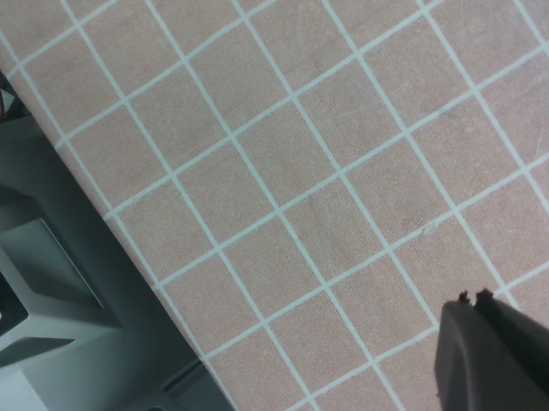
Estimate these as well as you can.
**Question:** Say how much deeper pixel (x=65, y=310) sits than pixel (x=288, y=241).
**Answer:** 0.088 m

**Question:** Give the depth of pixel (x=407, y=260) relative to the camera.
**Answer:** 0.284 m

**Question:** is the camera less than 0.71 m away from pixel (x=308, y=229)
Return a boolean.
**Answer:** true

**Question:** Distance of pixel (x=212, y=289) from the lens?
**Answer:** 0.294 m

